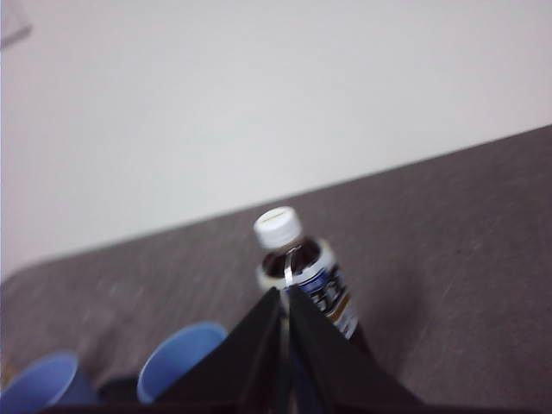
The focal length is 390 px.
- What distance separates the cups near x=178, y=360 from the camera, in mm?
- It's 376 mm away.
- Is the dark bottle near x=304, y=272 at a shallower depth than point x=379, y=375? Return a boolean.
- false
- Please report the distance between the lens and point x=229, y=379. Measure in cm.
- Looks like 7.3 cm.
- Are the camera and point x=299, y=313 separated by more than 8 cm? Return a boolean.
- true
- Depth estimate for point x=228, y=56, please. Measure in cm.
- Roughly 67.0 cm from the viewpoint.
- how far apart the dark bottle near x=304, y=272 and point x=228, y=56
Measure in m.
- Somewhere around 0.510 m.
